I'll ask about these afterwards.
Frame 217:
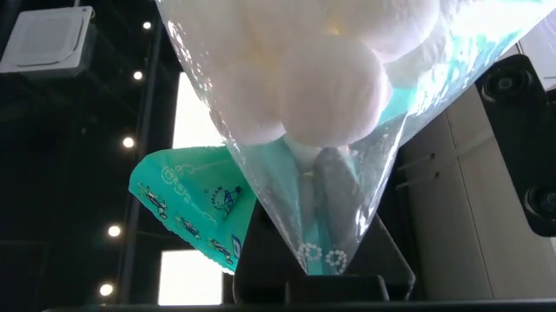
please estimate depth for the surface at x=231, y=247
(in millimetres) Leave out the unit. 108
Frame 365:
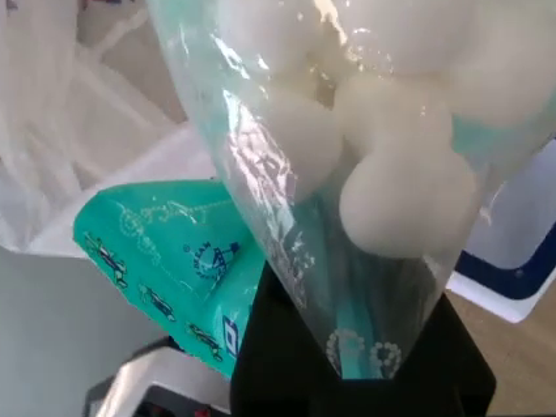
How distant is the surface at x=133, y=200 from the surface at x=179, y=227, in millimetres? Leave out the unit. 13
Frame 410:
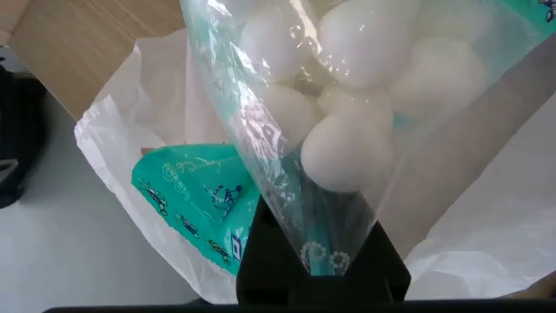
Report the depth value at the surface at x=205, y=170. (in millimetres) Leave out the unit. 108
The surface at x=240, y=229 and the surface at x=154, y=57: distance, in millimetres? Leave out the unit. 141
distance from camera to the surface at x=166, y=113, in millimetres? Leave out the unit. 183
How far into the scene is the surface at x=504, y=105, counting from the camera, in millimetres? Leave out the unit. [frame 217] 159
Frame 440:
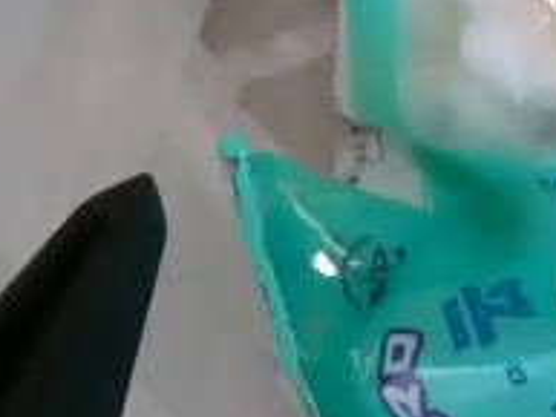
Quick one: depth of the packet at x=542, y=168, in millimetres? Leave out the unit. 161
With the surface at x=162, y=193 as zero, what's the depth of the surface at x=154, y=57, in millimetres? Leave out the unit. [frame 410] 81
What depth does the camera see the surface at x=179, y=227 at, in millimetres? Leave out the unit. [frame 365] 109
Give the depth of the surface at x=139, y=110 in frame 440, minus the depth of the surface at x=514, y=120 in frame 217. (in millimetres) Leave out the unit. 74
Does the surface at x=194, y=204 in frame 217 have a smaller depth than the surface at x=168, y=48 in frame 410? yes
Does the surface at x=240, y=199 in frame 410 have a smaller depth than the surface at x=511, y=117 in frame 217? yes
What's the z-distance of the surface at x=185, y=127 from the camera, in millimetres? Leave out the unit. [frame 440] 237
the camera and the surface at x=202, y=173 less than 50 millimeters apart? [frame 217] no
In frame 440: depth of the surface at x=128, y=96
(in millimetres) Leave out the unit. 230
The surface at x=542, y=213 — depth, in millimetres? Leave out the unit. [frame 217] 141
